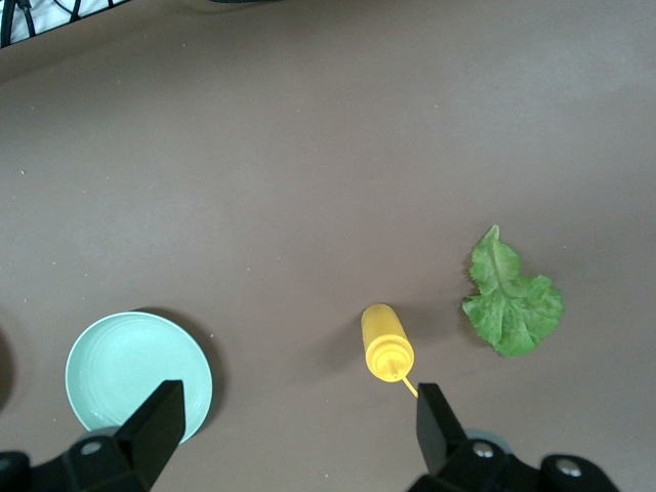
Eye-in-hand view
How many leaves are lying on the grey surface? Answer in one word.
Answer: One
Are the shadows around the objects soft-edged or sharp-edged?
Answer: Soft-edged
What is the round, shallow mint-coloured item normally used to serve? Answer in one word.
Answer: Food
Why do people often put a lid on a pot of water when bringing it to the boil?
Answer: The lid traps heat, so the water boils faster.
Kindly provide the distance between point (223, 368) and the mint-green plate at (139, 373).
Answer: 115 millimeters
